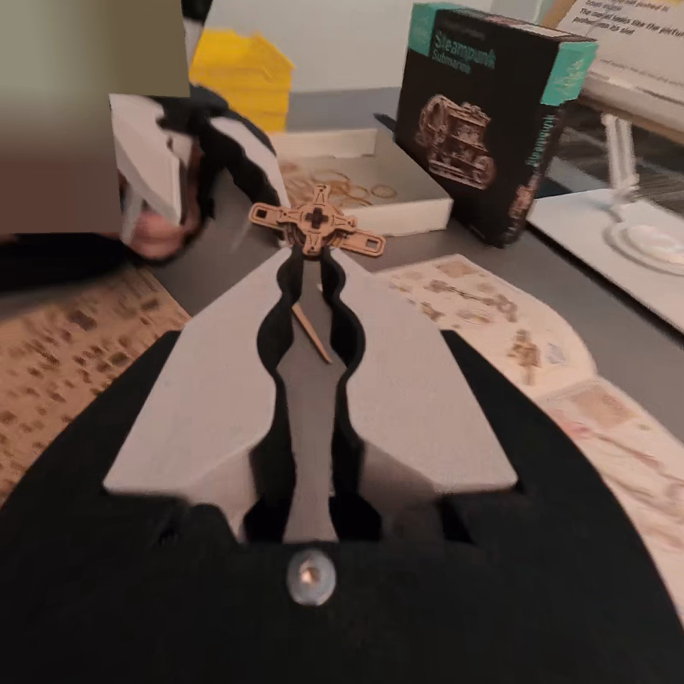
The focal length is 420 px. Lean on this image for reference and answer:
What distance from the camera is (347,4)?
2.415 m

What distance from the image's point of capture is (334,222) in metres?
0.148

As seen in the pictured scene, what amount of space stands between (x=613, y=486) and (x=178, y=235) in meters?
0.289

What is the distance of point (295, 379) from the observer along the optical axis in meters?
0.274

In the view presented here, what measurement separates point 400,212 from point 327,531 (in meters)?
0.273

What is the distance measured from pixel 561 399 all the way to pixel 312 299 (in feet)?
0.593

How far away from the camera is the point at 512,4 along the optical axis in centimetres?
270.2

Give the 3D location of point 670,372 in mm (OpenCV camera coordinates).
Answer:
(224, 18, 309)

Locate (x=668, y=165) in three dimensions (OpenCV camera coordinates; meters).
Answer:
(1.945, -1.067, 2.510)

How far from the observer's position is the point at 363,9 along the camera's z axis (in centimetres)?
247.0

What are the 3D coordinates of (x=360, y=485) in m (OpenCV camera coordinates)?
(0.003, 0.024, 0.078)

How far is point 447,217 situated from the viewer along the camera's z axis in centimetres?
40.3

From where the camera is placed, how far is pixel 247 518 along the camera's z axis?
0.217 metres

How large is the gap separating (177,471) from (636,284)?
0.417 metres

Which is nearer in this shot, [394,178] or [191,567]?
[191,567]

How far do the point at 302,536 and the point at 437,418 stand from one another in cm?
16.0

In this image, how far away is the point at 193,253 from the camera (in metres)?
0.352

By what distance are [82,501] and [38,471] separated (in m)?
0.011

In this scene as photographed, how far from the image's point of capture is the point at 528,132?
0.317 m
